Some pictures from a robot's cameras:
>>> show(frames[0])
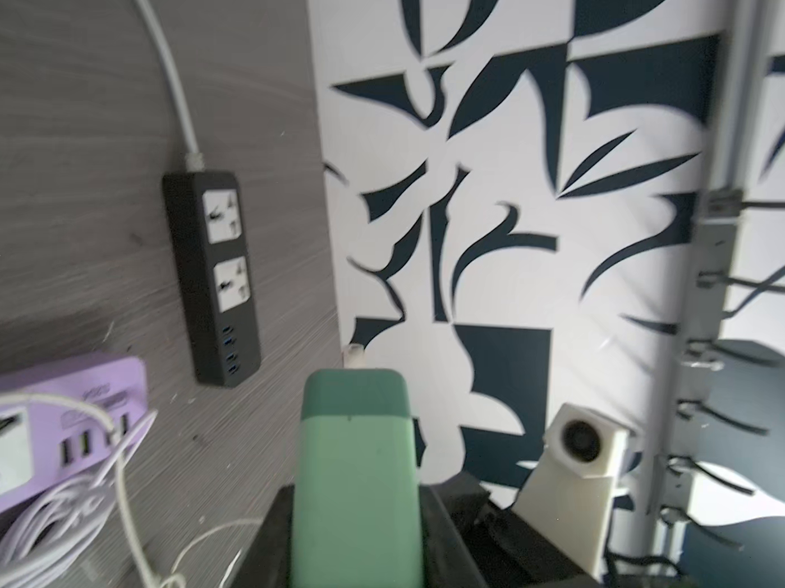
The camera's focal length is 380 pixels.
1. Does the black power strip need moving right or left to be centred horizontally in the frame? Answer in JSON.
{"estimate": "right"}
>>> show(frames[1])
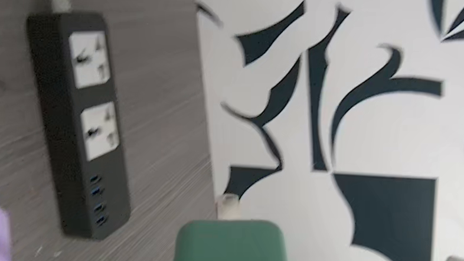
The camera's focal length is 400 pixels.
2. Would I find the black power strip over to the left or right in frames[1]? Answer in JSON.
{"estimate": "left"}
